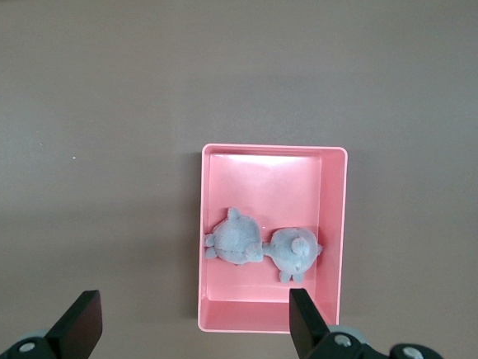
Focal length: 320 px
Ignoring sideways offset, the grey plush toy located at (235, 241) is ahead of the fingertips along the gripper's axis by 39.6 centimeters.
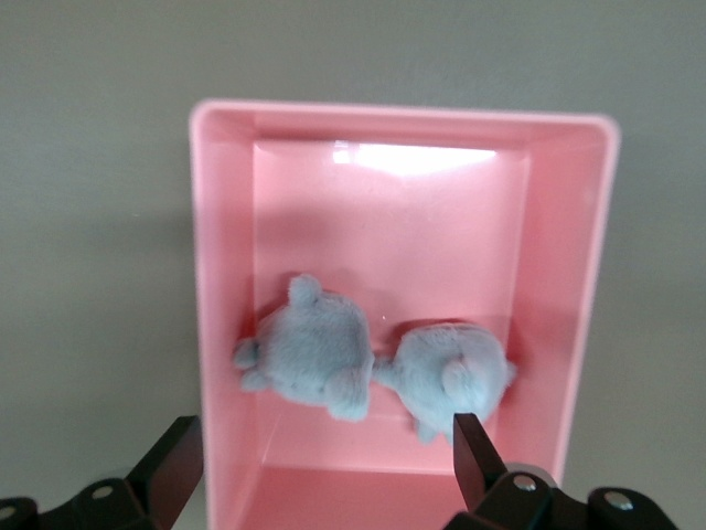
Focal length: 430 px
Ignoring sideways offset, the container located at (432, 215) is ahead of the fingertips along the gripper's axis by 18.8 centimeters.
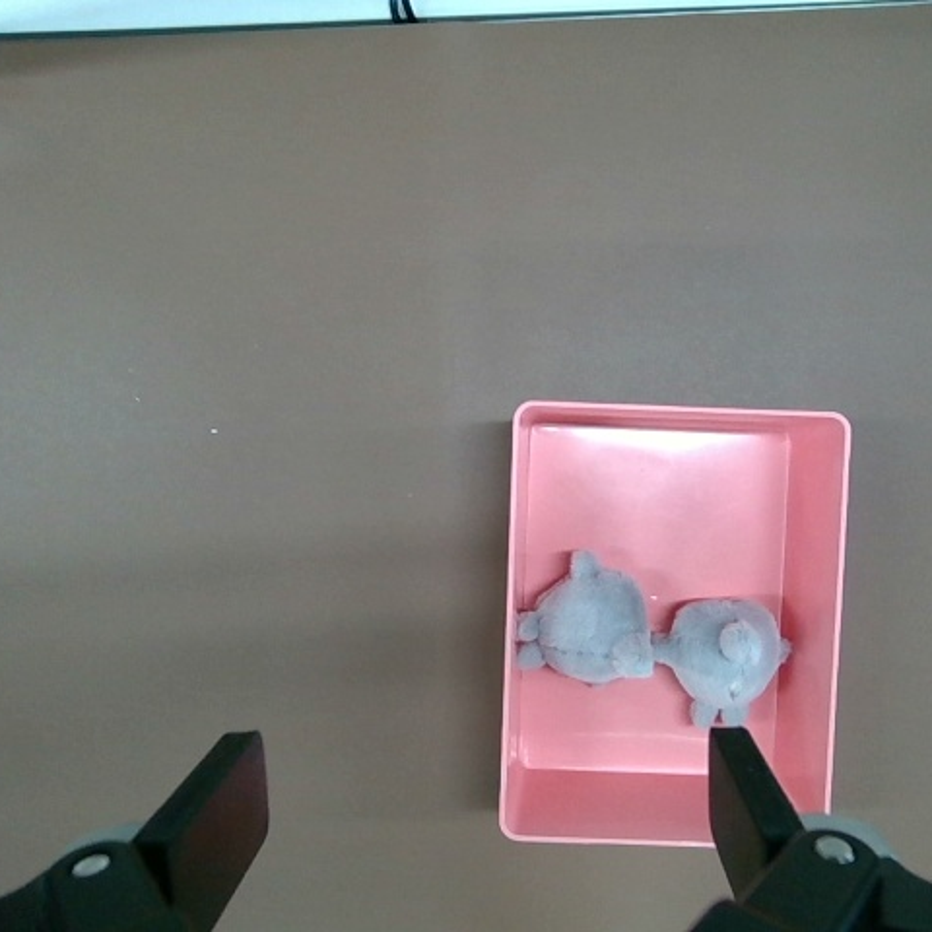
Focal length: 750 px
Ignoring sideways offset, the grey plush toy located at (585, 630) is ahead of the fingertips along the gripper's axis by 40.1 centimeters.
